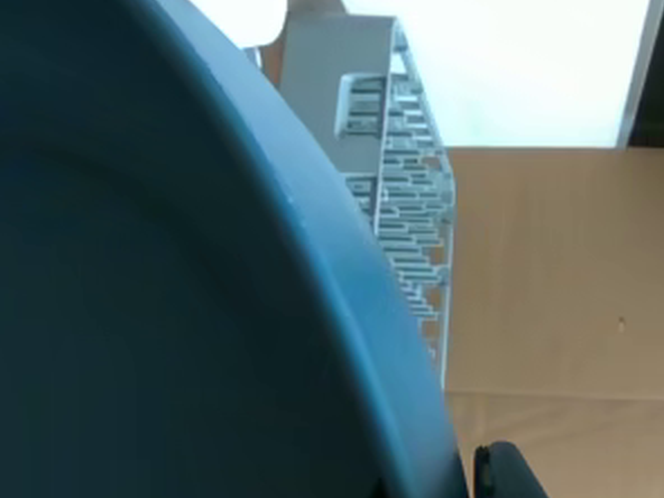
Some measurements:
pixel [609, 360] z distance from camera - 107.1cm.
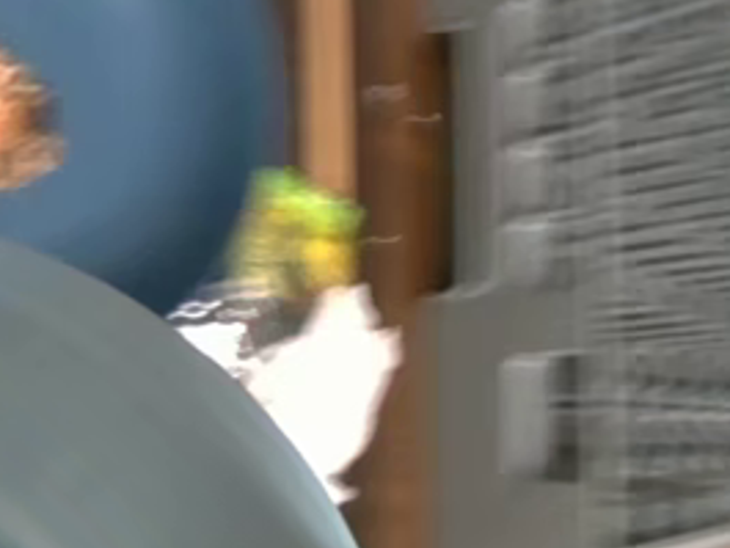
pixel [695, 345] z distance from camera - 68.8cm.
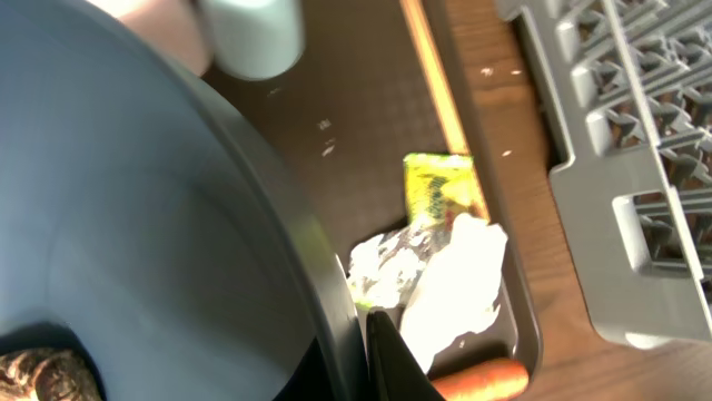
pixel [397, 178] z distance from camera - 31.2cm.
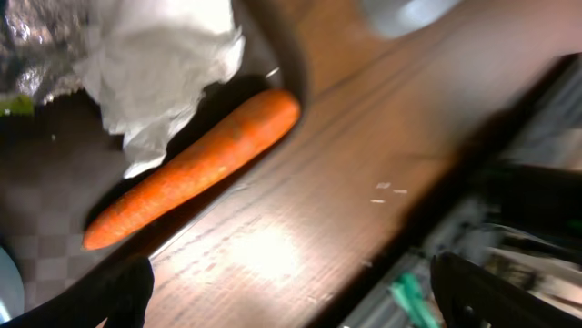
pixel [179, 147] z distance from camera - 17.0cm.
